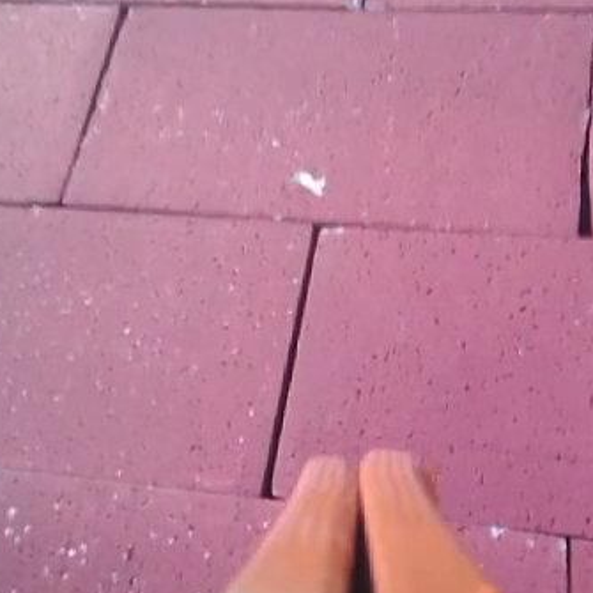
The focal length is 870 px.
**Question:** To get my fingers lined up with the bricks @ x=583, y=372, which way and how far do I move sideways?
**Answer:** 8.6cm to the right

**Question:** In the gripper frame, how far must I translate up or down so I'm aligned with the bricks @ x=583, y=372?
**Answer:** 7.4cm down

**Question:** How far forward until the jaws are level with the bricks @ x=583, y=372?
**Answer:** 19.9cm

